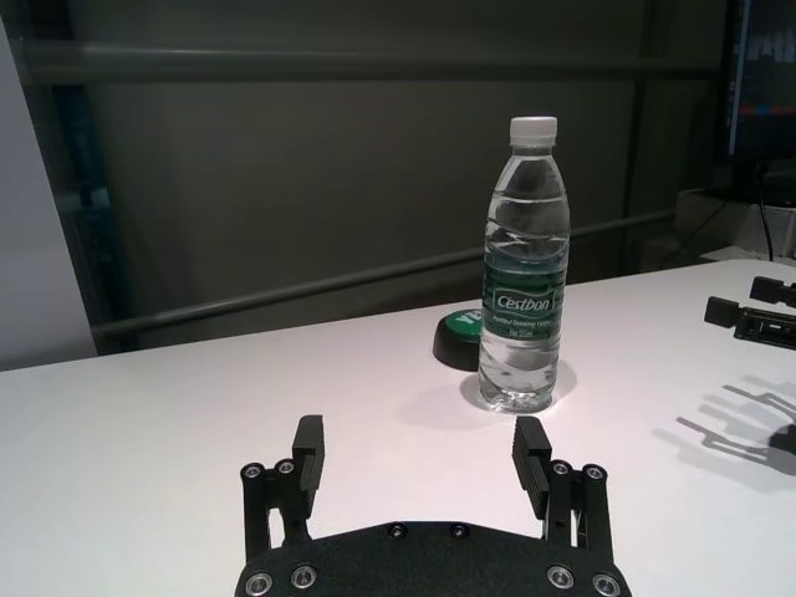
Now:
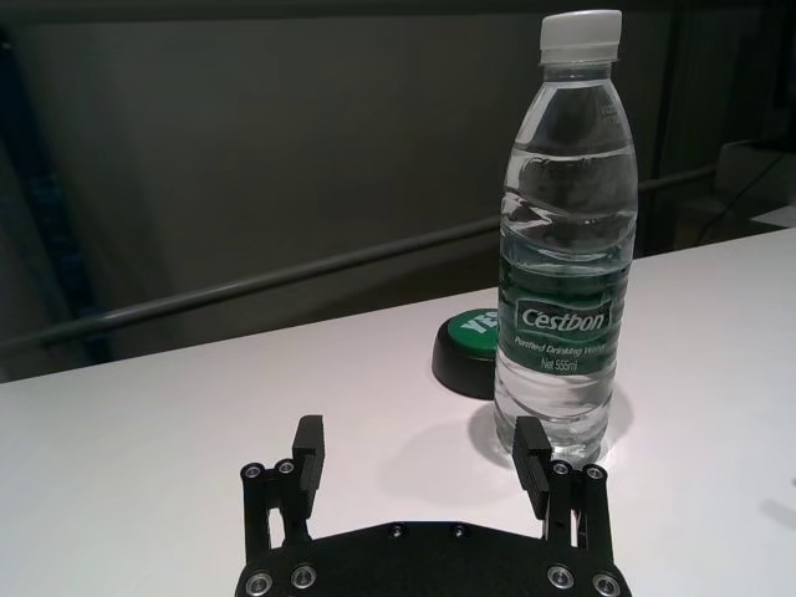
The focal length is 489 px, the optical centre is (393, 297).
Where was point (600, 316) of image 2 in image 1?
[546, 301]
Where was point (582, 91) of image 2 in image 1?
[536, 162]
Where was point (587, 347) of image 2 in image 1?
[539, 322]
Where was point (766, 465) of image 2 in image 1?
[660, 410]
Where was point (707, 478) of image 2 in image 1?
[620, 417]
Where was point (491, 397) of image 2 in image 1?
[477, 368]
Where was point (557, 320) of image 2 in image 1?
[519, 303]
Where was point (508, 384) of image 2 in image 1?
[488, 350]
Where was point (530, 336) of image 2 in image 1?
[502, 314]
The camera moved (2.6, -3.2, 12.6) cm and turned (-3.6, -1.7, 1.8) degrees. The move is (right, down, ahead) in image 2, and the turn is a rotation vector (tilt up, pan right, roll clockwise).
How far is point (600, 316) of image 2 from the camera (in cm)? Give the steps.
Same point in image 1: (546, 301)
Lens distortion: small
Corrected for the turn = (546, 301) rotated by (3.6, 1.7, -1.8) degrees = (562, 265)
Shift in y = 265 - 316 = -51 px
Pixels from centre = 265 - 297 = -32 px
Depth = (focal length · move down - pixels from centre · move ahead) / shift = (489 · (-3.2) - (-32) · 12.6) / (-51) = (-1564.8 - (-403.2)) / (-51) = -1161.6 / (-51) = 22.8 cm
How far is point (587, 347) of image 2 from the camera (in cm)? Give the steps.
Same point in image 1: (539, 322)
Lens distortion: small
Corrected for the turn = (539, 322) rotated by (3.6, 1.7, -1.8) degrees = (555, 286)
Shift in y = 286 - 347 = -61 px
Pixels from centre = 286 - 297 = -11 px
Depth = (focal length · move down - pixels from centre · move ahead) / shift = (489 · (-3.2) - (-11) · 12.6) / (-61) = (-1564.8 - (-138.6)) / (-61) = -1426.2 / (-61) = 23.4 cm
